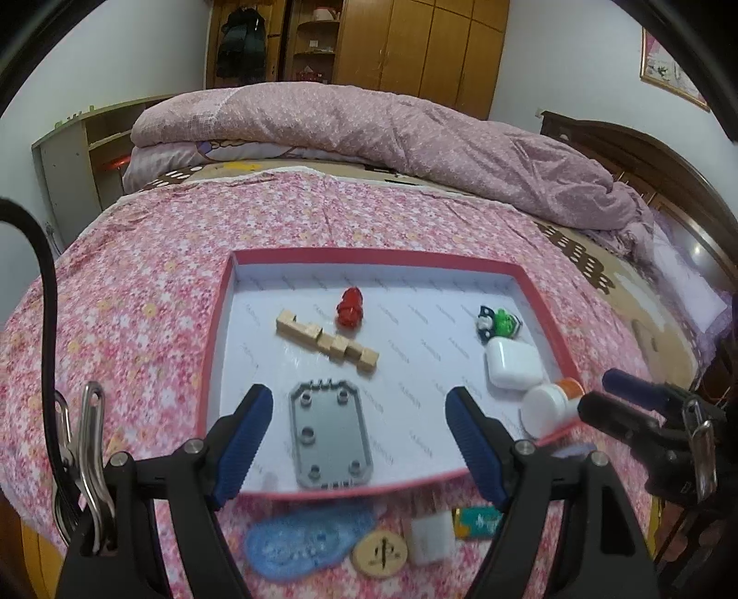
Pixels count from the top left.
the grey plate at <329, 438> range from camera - 6.2 inches
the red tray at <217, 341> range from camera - 6.8 inches
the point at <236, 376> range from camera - 6.9 inches
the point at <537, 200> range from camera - 22.3 inches
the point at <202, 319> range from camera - 7.6 inches
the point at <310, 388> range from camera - 6.9 inches
